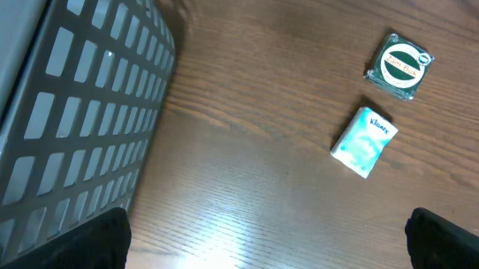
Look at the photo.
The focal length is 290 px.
Turning the camera which way, right or left, would succeed in moving the mint wipes pack toward the centre of the frame? -> right
Bucketing x into two bins where bin 0 is the right half, which does the mint wipes pack fall in, column 1 or column 0? -> column 0
Which half of the frame is the better place to drop a tool that must not touch the part of the grey lattice-walled plastic basket at 78,47, right or left? -> right
Which way, right or left, should the robot turn its wrist to bring the grey lattice-walled plastic basket at 78,47 to the middle of the picture? -> left
